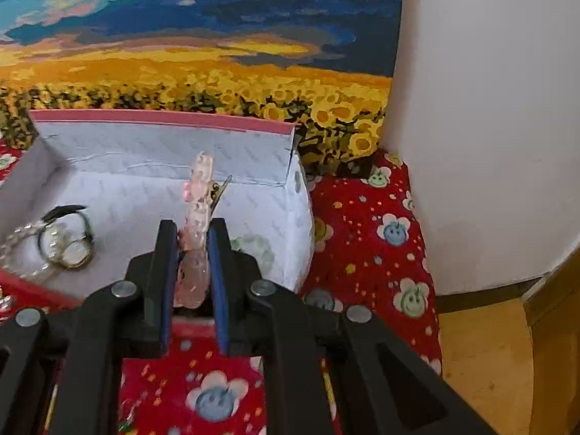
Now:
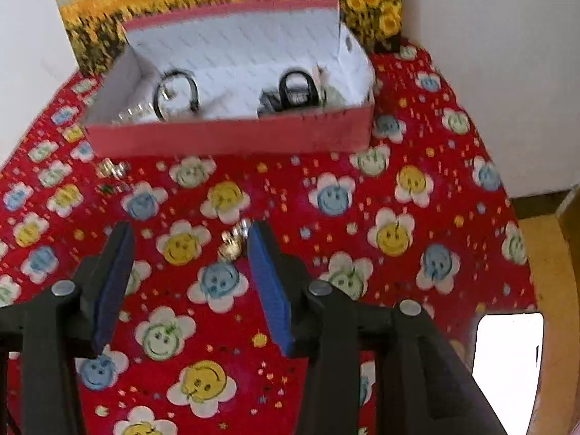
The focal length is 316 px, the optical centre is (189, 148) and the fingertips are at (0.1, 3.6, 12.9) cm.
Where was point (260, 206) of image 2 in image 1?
[133, 393]
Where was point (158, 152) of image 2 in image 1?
[42, 296]
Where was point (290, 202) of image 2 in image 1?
[165, 396]
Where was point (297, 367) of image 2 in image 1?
out of view
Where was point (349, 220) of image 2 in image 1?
[227, 429]
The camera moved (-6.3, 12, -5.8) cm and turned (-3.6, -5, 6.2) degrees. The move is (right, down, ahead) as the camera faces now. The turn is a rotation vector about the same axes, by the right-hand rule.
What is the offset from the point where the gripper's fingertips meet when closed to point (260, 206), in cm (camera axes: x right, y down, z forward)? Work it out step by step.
Same point in image 1: (133, 393)
Lens distortion: too large to triangulate
Estimated depth ≈ 24.3 cm
Right of the camera ≈ 5.6 cm
Down from the camera ≈ 4.6 cm
Offset = (right, down, depth) − fingertips = (5.6, 4.6, 24.3) − (0.1, 3.6, 12.9) = (5.5, 1.0, 11.4) cm
Is that point where the fingertips would close? no
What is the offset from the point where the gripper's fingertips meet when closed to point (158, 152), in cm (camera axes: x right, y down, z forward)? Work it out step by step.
Same point in image 1: (42, 296)
Lens distortion: too large to triangulate
Estimated depth ≈ 30.5 cm
Right of the camera = (x − centre x) × depth ÷ focal length = (158 − 189) × 30.5 ÷ 316 = -3.0 cm
Down from the camera = (y − centre y) × depth ÷ focal length = (152 − 148) × 30.5 ÷ 316 = 0.4 cm
Offset = (right, down, depth) − fingertips = (-3.0, 0.4, 30.5) − (0.1, 3.6, 12.9) = (-3.1, -3.2, 17.6) cm
Is that point where the fingertips would close? no
